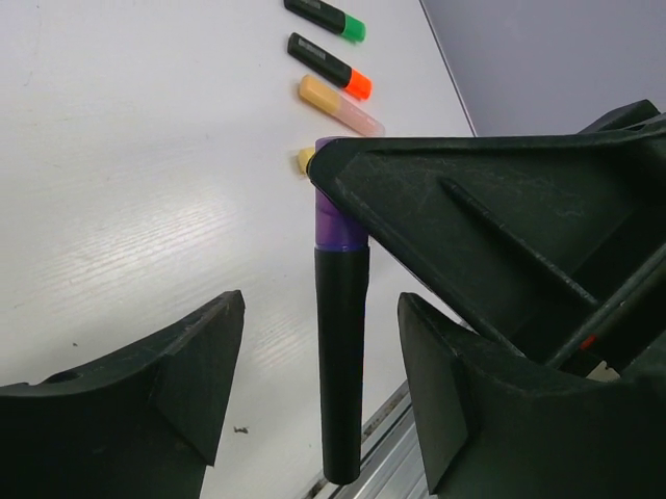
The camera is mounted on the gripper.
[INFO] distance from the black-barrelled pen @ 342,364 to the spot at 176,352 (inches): 1.9
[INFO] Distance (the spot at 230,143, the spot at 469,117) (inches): 19.5
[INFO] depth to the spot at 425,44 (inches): 23.5
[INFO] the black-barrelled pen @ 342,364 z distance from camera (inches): 4.7
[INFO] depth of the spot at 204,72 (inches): 13.2
